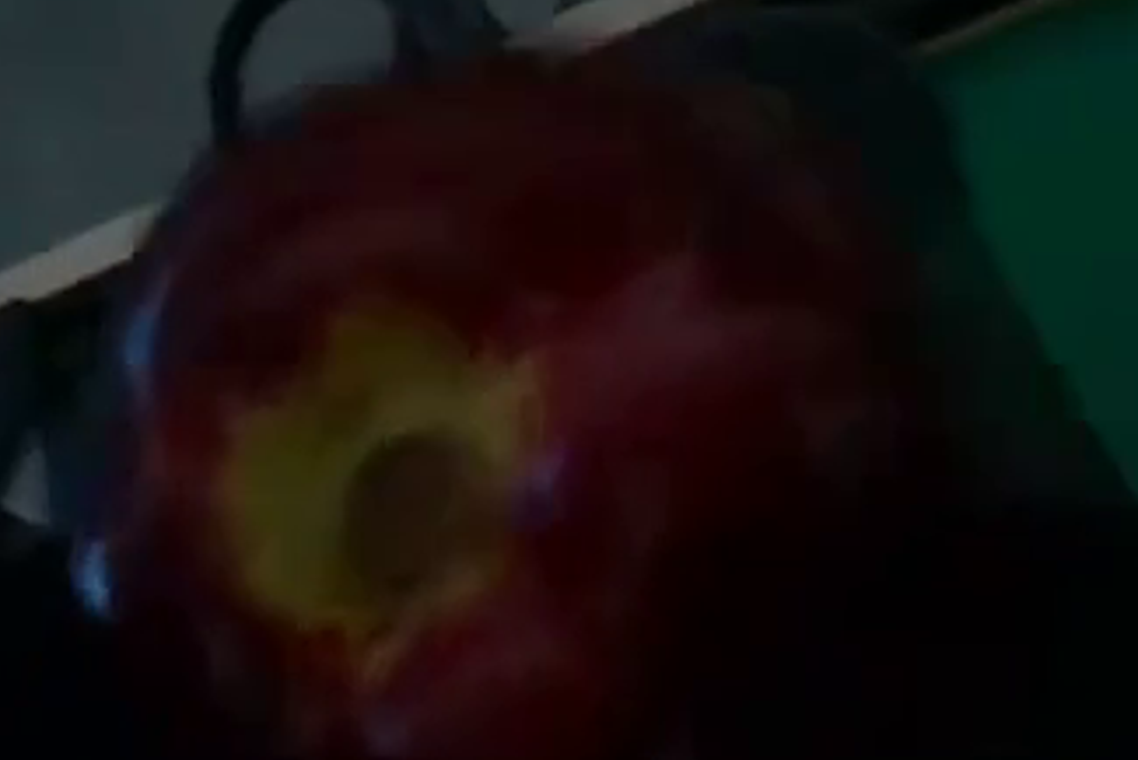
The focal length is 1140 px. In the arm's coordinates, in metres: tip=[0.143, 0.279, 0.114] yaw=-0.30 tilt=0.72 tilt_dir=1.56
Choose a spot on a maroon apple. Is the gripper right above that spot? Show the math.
Maroon apple: at (456, 429)
Spot straight below the gripper: (638, 531)
Error right in the picture ≈ -0.007 m
Error up in the picture ≈ 0.001 m
Picture right, in the arm's axes = (cos(yaw), sin(yaw)) = (cos(-0.30), sin(-0.30)) = (0.955, -0.296)
Picture up, in the arm's axes = (-sin(yaw), cos(yaw)) = (0.296, 0.955)
Move = error right · picture right + error up · picture up = -0.007 · (0.955, -0.296) + 0.001 · (0.296, 0.955) = (-0.006, 0.003) m
New position = tip + move = (0.143, 0.279) + (-0.006, 0.003) = (0.137, 0.282) m
Distance to move = √((-0.006)² + 0.003²) = 0.007 m
Lined up (within 0.02 m)? 0.007 < 0.02, so yes
